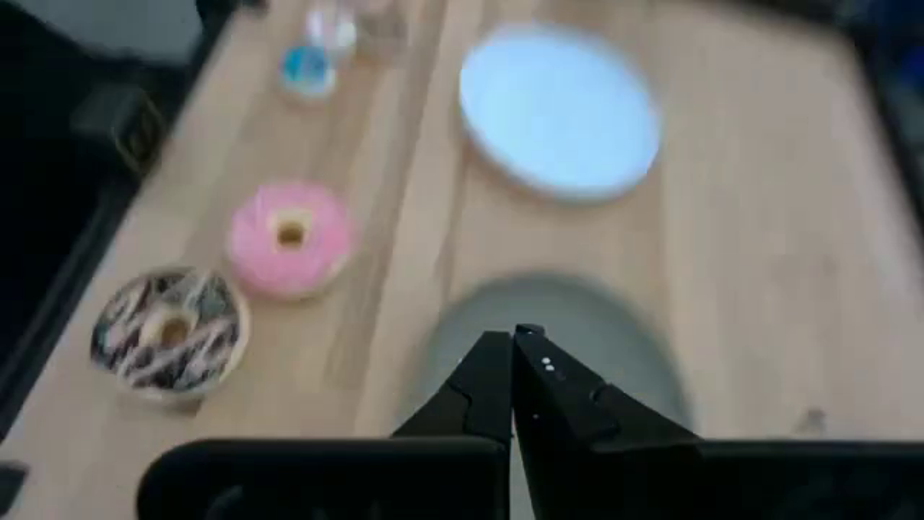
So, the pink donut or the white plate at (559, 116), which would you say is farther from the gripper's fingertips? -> white plate
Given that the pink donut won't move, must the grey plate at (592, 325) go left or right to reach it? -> left
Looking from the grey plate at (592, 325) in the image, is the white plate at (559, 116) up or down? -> up
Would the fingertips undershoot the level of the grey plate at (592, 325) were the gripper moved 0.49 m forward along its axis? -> No.
